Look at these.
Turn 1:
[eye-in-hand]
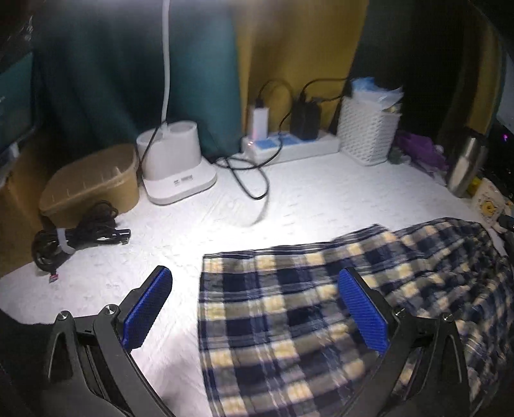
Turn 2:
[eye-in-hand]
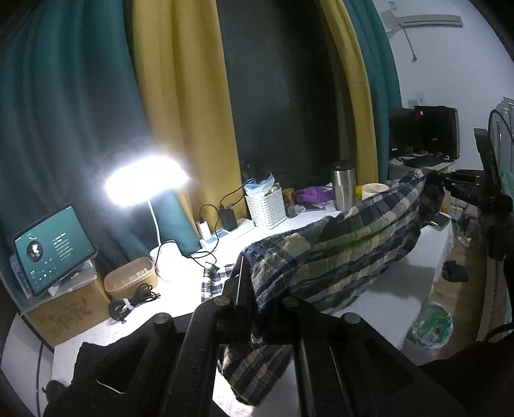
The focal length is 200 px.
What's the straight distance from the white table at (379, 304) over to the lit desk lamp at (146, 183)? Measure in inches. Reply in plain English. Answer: That's roughly 21.0 inches.
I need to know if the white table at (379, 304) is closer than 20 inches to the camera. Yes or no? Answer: yes
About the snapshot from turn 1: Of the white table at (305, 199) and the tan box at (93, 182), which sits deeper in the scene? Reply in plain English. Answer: It's the white table.
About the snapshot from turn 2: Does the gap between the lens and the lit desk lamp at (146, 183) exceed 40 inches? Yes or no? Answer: no
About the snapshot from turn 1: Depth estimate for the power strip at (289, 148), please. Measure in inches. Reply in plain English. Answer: The power strip at (289, 148) sits about 12.4 inches away.
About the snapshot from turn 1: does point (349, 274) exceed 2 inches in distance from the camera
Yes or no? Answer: yes
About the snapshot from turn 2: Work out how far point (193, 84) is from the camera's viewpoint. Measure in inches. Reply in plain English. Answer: It's about 18.2 inches away.
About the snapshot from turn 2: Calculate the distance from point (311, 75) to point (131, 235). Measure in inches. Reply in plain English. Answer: The distance is about 40.1 inches.
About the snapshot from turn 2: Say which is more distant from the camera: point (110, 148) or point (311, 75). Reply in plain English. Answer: It would be point (311, 75).
